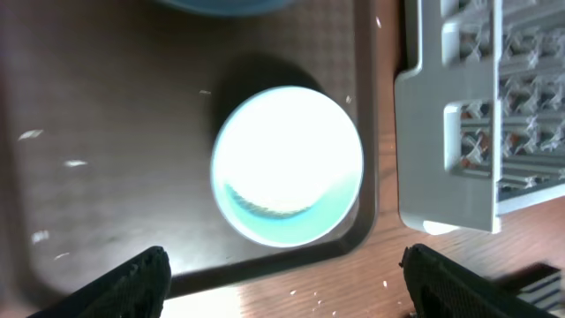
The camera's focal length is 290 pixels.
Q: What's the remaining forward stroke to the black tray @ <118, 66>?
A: The black tray @ <118, 66> is 0.145 m ahead.
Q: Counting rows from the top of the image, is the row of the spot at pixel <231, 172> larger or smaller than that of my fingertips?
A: The row number is smaller for the spot at pixel <231, 172>.
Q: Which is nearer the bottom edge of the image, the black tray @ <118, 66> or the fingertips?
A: The fingertips are closer to the bottom edge than the black tray @ <118, 66>.
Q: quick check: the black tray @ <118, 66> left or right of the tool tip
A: Should be left.
